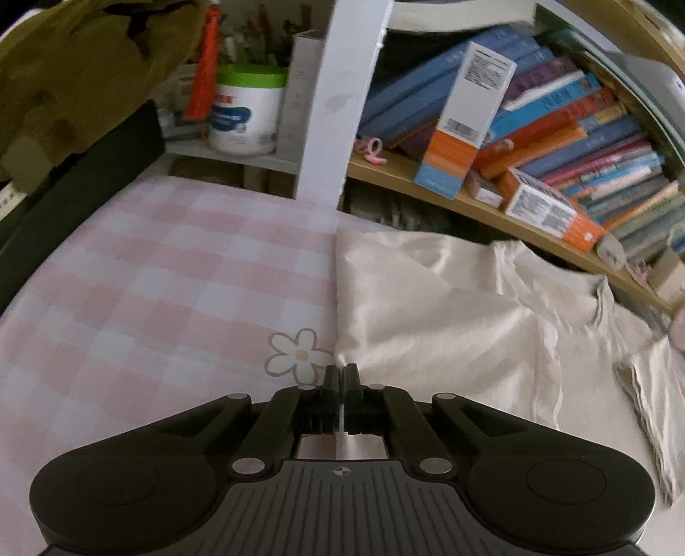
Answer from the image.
range to the spot at 318,26 ... 291 millimeters
nearer the camera, the spot at 252,383 or the spot at 224,418 ... the spot at 224,418
camera depth of the spot at 326,192 ... 282 millimeters
the spot at 213,294 camera depth ... 189 millimeters
the spot at 418,518 distance to camera ... 44 millimeters
estimated depth of the spot at 451,190 ... 273 millimeters
distance from the spot at 252,383 to the spot at 224,418 ... 80 millimeters
